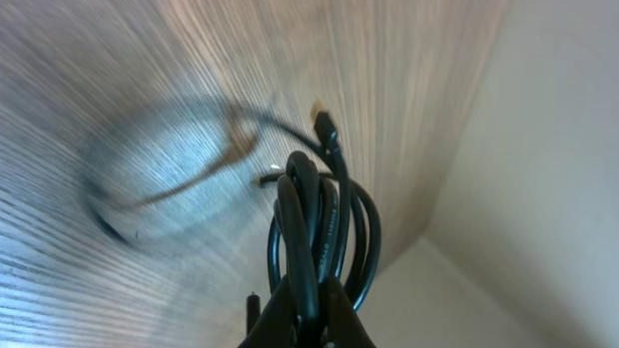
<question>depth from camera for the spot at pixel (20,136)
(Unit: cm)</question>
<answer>15.8 cm</answer>
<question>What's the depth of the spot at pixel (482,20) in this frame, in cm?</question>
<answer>39.4 cm</answer>
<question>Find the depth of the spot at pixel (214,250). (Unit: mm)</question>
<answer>333 mm</answer>
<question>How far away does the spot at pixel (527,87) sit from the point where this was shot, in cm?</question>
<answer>45.7 cm</answer>
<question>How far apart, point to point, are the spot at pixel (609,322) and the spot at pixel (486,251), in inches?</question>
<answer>10.0 in</answer>
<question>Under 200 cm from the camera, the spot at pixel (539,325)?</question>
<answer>Yes</answer>
